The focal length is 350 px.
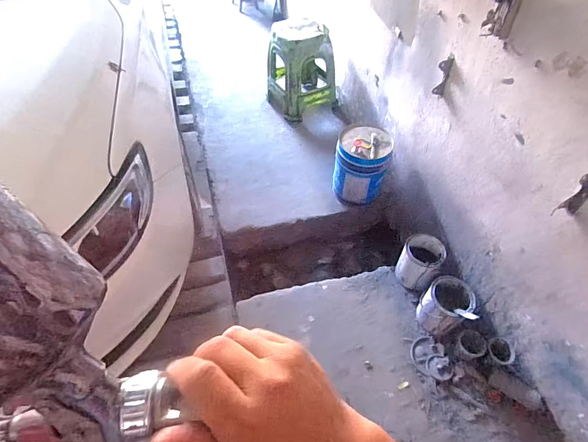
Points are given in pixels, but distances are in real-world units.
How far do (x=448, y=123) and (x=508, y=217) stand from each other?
0.449m

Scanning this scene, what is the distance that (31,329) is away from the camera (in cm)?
15.7

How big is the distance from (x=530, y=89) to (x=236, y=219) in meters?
1.415

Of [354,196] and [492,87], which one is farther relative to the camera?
[354,196]

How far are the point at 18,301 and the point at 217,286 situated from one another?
147.0cm

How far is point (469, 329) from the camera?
4.410 feet

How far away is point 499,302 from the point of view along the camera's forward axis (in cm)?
136.7

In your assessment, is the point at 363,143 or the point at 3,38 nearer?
the point at 3,38

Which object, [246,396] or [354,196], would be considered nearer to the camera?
[246,396]

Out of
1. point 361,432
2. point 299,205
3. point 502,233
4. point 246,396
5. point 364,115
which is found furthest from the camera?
point 364,115

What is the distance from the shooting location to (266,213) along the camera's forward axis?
1935mm

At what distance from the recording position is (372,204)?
1918 millimetres

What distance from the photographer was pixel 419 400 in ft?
4.276

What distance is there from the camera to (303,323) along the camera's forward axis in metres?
1.474

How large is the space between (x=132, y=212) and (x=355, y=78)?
5.909ft

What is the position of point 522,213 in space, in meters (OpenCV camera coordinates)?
(0.770, -0.025, 1.129)

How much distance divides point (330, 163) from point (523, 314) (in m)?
1.252

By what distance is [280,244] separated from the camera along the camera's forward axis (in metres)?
1.946

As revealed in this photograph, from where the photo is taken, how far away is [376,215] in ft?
6.301

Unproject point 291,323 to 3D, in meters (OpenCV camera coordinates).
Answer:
(-0.006, 0.423, 1.470)

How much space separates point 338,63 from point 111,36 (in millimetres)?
1691

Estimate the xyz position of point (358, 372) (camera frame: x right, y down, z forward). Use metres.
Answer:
(0.255, 0.589, 1.367)

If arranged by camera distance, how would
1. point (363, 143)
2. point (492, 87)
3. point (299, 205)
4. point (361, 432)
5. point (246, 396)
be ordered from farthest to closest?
point (299, 205) > point (363, 143) > point (492, 87) > point (361, 432) > point (246, 396)
